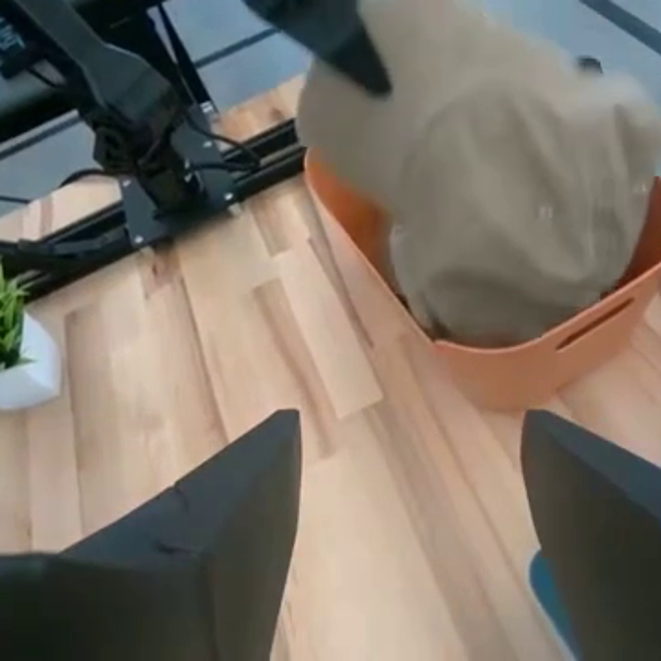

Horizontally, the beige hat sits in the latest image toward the right.
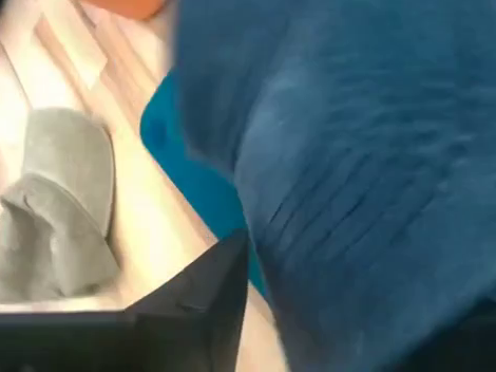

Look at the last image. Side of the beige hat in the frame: left.
